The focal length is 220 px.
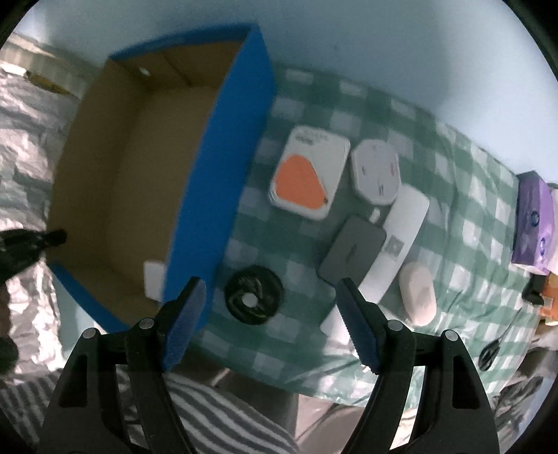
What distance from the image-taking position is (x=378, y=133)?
8.23 inches

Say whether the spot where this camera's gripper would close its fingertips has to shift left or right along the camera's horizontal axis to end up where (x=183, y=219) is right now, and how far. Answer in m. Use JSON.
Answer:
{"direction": "left", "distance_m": 0.057}

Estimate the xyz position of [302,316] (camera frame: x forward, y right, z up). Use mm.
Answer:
(220, 34, -98)

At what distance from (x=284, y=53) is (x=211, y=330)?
358 millimetres

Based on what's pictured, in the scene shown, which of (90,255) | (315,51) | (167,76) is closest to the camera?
(315,51)

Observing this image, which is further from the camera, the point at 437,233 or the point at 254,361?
the point at 254,361

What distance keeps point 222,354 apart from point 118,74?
414 millimetres

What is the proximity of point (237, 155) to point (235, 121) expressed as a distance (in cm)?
3.6

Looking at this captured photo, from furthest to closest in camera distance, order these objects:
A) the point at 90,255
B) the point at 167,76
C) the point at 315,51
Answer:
the point at 90,255 > the point at 167,76 > the point at 315,51

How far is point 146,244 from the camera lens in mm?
253

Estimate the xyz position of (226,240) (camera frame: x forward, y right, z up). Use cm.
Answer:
(23.0, -4.8, -1.6)

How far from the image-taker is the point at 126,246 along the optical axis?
0.259m

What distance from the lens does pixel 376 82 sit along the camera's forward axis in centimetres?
19.8

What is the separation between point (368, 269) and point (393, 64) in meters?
0.217

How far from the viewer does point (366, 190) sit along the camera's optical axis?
0.192 m

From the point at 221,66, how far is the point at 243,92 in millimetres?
90

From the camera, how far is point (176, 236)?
0.416ft

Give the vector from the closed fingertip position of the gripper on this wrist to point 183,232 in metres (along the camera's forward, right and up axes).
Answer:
(0.006, -0.059, 0.033)

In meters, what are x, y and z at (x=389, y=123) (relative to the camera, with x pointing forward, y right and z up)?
(0.206, 0.140, 0.122)

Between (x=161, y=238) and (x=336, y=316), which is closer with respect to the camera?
(x=336, y=316)

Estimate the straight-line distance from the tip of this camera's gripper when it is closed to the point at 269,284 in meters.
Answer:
0.078

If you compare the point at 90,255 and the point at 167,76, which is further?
the point at 90,255

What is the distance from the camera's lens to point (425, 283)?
6.82 inches

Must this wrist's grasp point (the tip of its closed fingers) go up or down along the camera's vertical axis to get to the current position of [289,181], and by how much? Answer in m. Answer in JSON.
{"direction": "up", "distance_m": 0.078}

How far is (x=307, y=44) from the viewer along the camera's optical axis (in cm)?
18.0

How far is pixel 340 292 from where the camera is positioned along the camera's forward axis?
105 mm

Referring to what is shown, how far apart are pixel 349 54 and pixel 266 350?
1.160 feet
